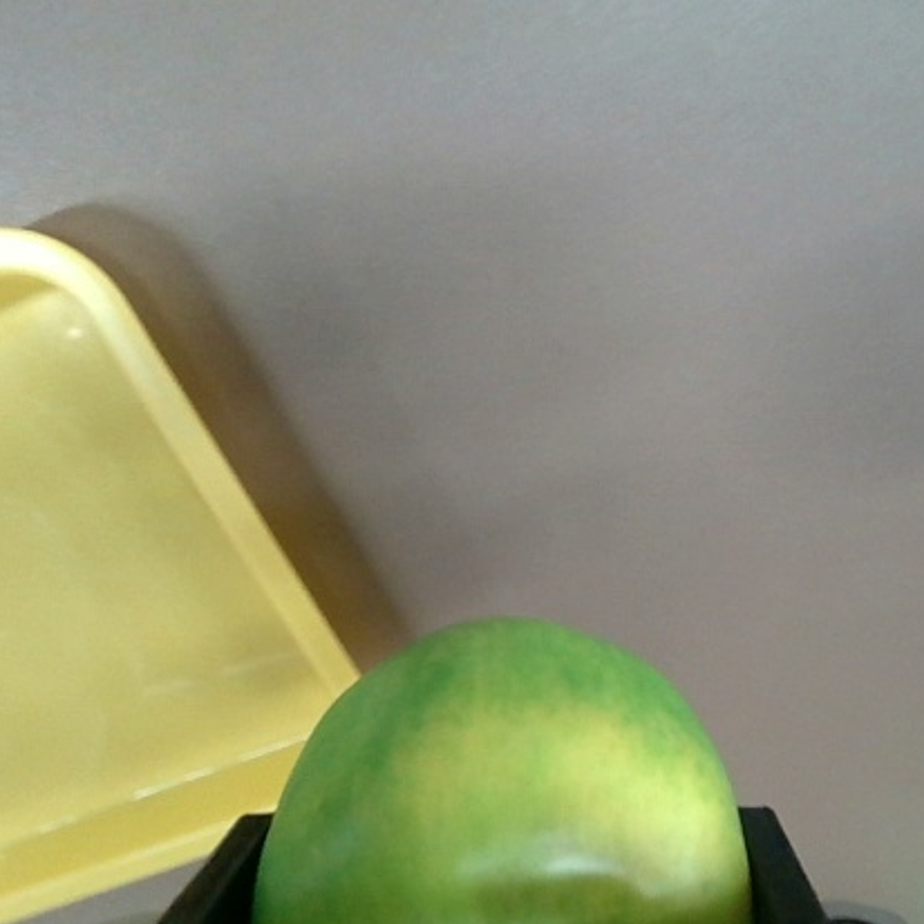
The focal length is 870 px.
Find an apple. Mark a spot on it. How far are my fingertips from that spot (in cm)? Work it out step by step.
Where the fingertips would meet: at (507, 835), depth ≈ 16.4 cm
Apple: at (504, 808), depth ≈ 11.4 cm
Ahead = object depth - fingertip depth = 11.4 - 16.4 = -5.0 cm
Right of the fingertips ≈ 0.3 cm
Down from the fingertips ≈ -2.2 cm
Straight-line distance = √(ahead² + right² + down²) = √((-5.0)² + 0.3² + (-2.2)²) = 5.5 cm
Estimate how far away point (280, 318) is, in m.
0.314
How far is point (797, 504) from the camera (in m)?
0.358
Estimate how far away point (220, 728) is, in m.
0.396
